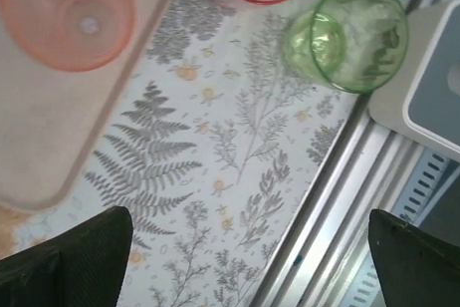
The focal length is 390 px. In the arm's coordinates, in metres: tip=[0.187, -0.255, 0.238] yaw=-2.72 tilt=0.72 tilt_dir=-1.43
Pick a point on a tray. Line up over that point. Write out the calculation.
Tray: pixel (0, 137)
Spot straight below the gripper: (193, 143)
Offset right in the image ≈ -0.162 m
Offset up in the image ≈ 0.012 m
Image right, in the arm's axes = (cos(yaw), sin(yaw)) = (cos(-2.72), sin(-2.72)) = (-0.912, -0.409)
Image up, in the arm's axes = (-sin(yaw), cos(yaw)) = (0.409, -0.912)
Move = offset right · image right + offset up · image up = -0.162 · (-0.912, -0.409) + 0.012 · (0.409, -0.912) = (0.153, 0.055) m
New position = tip + move = (0.187, -0.255) + (0.153, 0.055) = (0.340, -0.200) m
Length of the move = √(0.153² + 0.055²) = 0.163 m
Already lined up (within 0.02 m)? 0.163 ≥ 0.02, so no
